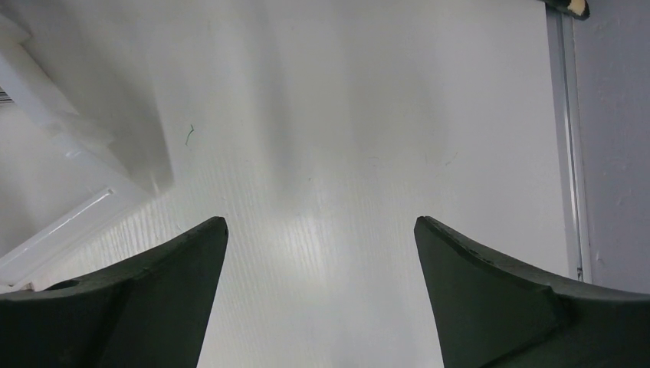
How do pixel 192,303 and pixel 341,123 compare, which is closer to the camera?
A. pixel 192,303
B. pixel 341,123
A
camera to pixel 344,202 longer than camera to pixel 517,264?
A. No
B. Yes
B
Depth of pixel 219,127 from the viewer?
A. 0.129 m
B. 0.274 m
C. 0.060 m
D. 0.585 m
B
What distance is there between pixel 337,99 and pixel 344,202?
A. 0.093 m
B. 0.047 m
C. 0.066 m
A
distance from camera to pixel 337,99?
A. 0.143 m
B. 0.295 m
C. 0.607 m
B
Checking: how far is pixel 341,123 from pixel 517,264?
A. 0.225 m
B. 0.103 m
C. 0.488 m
A
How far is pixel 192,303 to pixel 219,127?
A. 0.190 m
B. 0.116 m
A
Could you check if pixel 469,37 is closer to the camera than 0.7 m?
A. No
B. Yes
B
